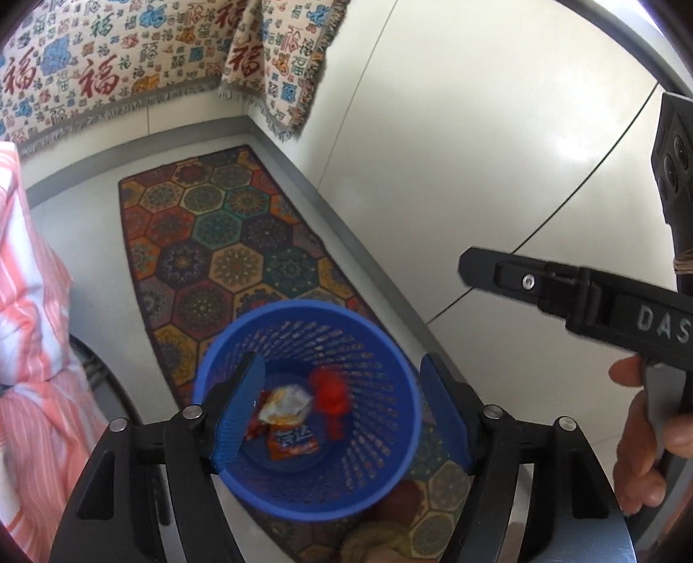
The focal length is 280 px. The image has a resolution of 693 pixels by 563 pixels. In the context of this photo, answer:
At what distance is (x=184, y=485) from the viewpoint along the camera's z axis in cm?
4.2

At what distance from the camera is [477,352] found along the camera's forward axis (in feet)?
1.56

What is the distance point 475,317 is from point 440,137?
12.45 inches

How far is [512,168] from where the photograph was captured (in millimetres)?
317

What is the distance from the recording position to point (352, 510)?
21.2cm

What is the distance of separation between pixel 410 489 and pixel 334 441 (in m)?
0.20

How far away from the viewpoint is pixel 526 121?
0.27 m

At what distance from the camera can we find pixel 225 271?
59.0cm

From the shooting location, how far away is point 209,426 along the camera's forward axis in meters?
0.07

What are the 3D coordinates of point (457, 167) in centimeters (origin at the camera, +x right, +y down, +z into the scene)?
(17.5, -18.0, 38.4)

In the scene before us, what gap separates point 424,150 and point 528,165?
178 millimetres

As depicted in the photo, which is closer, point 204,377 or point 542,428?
point 542,428

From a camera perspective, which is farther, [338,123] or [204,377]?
[338,123]

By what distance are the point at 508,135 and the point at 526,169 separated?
0.179 ft

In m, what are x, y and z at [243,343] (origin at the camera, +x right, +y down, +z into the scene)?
(-0.127, 0.077, 0.319)

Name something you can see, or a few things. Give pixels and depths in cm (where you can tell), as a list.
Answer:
- orange packet (292, 442): 41.0 cm
- blue mesh basket (365, 443)
- hexagon-patterned rug (218, 257): 60.4 cm
- knotted red plastic bag (330, 396): 43.4 cm

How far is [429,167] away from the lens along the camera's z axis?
1.385 ft

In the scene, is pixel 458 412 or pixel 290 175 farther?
pixel 290 175
